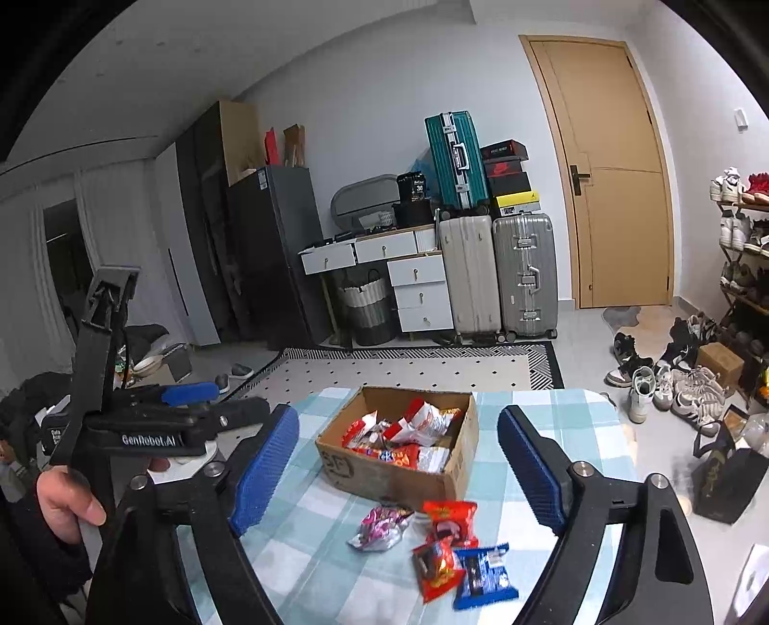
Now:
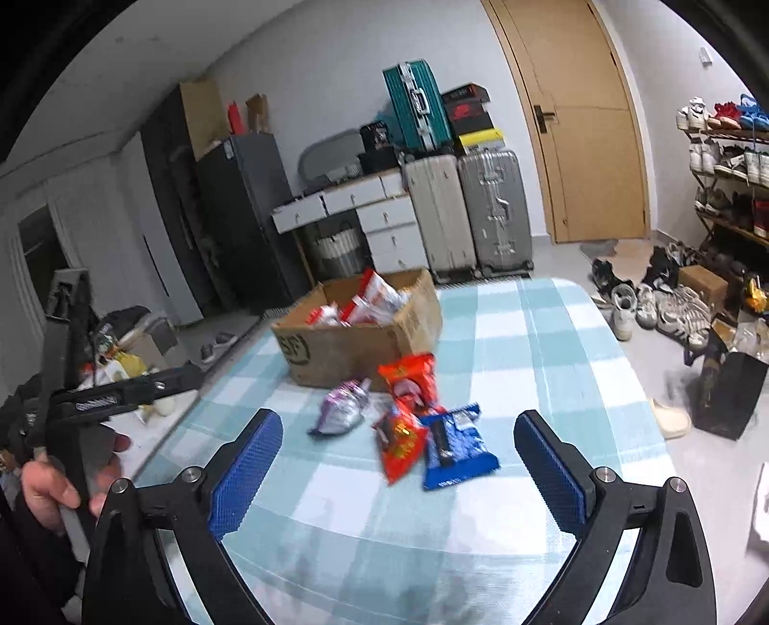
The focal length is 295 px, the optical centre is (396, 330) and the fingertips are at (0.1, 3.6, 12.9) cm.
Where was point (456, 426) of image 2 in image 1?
[488, 564]
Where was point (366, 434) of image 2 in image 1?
[406, 555]
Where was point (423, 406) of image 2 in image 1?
[459, 539]
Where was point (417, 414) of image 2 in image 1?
[455, 549]
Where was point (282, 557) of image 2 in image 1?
out of view
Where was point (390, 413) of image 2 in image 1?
[432, 549]
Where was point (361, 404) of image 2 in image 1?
[402, 529]
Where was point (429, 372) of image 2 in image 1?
[471, 516]
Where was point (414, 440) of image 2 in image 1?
[452, 576]
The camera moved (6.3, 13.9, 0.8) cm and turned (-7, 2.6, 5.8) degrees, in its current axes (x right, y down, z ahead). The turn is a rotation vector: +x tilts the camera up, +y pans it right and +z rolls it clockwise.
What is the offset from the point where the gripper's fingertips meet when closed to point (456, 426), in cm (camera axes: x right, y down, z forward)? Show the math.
In image 1: (488, 564)
Lens distortion: too large to triangulate
Estimated depth: about 29.7 cm
Right of the camera: about 6.4 cm
Down from the camera: about 10.2 cm
Offset = (right, down, depth) - fingertips = (6.4, 10.2, 29.7) - (0.1, 3.6, 12.9) = (6.3, 6.6, 16.8) cm
Would closing now pinch that exact spot? no
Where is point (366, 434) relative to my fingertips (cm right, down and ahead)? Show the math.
In image 1: (406, 555)
Lens distortion: too large to triangulate
Estimated depth: about 35.5 cm
Right of the camera: about -3.8 cm
Down from the camera: about 13.2 cm
Offset = (right, down, depth) - fingertips = (-3.8, 13.2, 35.5) - (0.1, 3.6, 12.9) = (-3.9, 9.6, 22.6) cm
Would closing now pinch that exact spot? no
